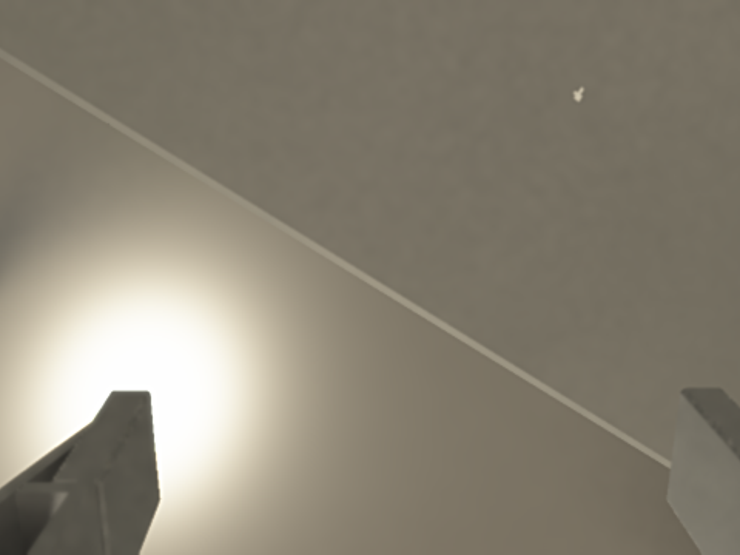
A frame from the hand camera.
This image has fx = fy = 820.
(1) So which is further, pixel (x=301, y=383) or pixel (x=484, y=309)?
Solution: That's pixel (x=301, y=383).
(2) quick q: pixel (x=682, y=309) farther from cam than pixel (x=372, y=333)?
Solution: No.
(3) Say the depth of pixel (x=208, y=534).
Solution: The camera is 113.1 centimeters from pixel (x=208, y=534).
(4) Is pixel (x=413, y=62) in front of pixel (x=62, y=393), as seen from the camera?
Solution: Yes.
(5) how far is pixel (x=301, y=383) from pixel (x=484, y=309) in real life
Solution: roughly 91.0 centimeters
